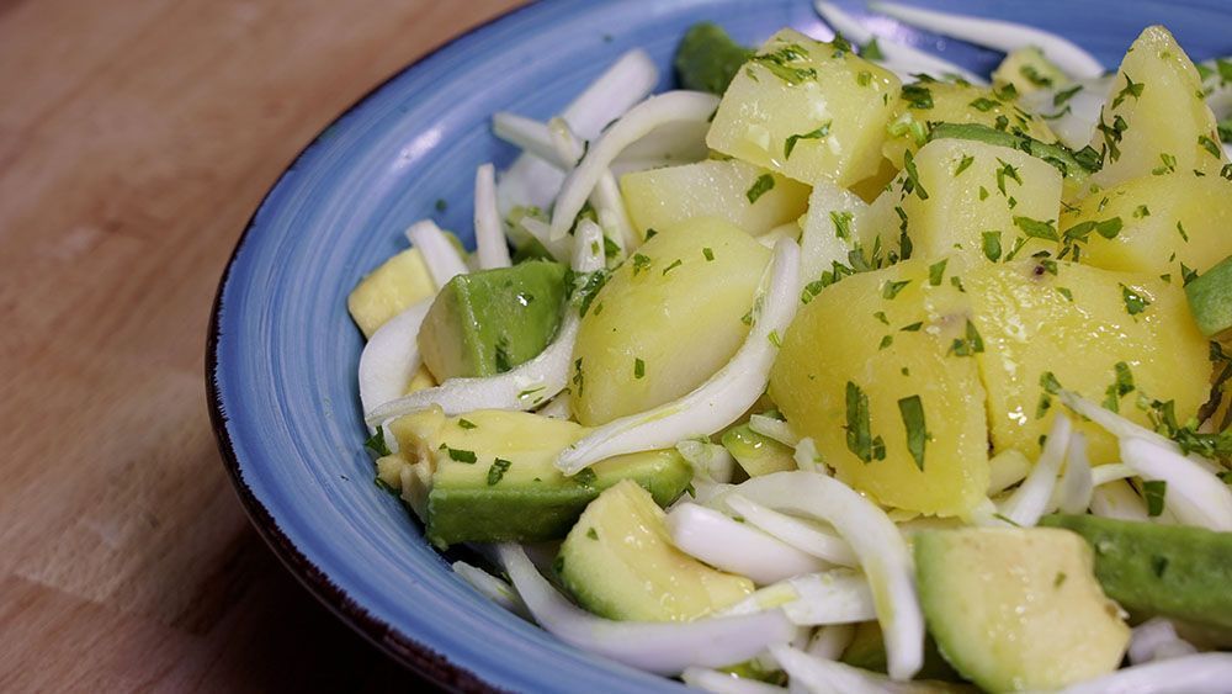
1. Say the depth of the yellow potato piece located at 888,379. Give it in millimetres.
approx. 262 millimeters
2. If you stretched a string from the sliced white onion located at 644,636 straight to the green herb flake located at 861,427, how long would it be (millimetres)?
approx. 41 millimeters
3. Is the sliced white onion located at 644,636 less than 400 millimeters out from the lens?
yes
4. Give me the range from the camera to the avocado slice located at 515,475. Give it in millimetres.
approx. 278 millimeters
5. What's the range from the camera to the green herb flake located at 861,427 (millimetres)?
approx. 264 millimeters
